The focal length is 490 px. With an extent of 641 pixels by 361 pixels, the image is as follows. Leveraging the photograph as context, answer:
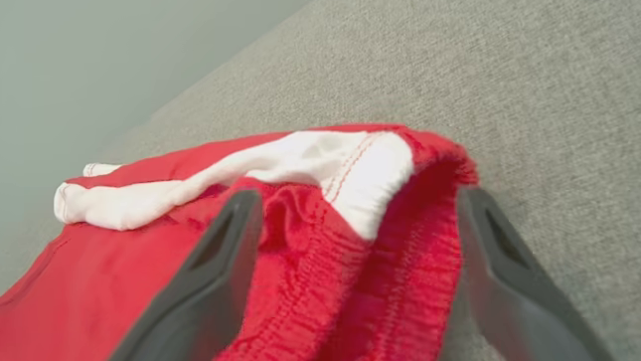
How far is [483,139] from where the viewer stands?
0.150 meters

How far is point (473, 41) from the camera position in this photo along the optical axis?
17.4 centimetres

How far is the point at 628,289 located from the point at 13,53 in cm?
78.0

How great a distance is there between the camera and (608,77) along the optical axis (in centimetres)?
13.1

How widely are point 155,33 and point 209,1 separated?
0.091 metres

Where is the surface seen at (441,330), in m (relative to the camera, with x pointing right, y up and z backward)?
(0.031, -0.038, -0.124)

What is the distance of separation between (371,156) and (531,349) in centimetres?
6.3

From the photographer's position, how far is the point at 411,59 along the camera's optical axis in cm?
19.3

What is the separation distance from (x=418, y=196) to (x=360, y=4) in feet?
0.512

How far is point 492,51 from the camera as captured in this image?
0.165 metres

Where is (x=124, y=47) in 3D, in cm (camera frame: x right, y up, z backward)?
(-26.6, 18.2, -67.3)

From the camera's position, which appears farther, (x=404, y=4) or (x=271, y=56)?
(x=271, y=56)

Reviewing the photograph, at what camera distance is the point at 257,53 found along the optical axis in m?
0.317

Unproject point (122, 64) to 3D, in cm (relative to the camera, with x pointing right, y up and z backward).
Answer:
(-27.6, 16.4, -69.4)

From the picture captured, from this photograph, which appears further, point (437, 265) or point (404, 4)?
point (404, 4)

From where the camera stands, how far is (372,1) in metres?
0.247

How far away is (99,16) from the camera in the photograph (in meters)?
0.637

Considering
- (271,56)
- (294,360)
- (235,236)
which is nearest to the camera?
(235,236)

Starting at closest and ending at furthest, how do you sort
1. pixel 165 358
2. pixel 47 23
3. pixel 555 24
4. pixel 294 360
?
pixel 165 358 → pixel 294 360 → pixel 555 24 → pixel 47 23

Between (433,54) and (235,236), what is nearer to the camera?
(235,236)

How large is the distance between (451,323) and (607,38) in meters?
0.094

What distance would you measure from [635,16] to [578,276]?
80mm

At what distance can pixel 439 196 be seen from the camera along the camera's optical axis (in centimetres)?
13.3
